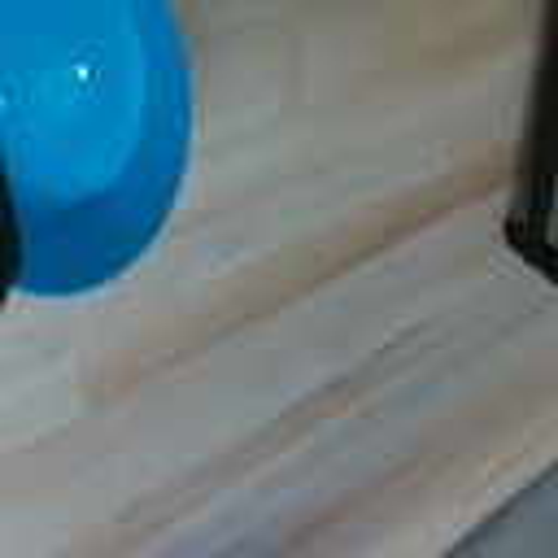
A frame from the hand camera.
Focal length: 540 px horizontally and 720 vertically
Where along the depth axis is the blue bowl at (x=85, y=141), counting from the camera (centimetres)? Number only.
30.4
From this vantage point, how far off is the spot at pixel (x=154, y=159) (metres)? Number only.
0.302
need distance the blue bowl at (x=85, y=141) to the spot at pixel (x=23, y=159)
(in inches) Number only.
1.3
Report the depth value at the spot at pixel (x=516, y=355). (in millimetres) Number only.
608
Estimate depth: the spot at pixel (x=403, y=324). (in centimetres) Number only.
48.6
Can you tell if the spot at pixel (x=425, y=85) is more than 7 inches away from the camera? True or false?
True.
